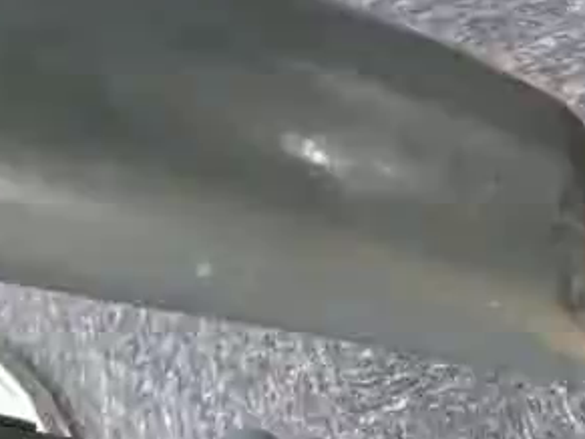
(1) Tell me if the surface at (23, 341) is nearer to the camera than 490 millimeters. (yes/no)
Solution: no
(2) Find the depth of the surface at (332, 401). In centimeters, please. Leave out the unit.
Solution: 69.8
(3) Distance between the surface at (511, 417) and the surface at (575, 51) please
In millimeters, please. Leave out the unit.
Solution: 276
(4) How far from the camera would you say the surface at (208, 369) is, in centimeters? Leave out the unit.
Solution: 75.0
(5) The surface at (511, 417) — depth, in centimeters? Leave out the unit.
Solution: 63.3
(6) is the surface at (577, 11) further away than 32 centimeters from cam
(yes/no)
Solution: yes
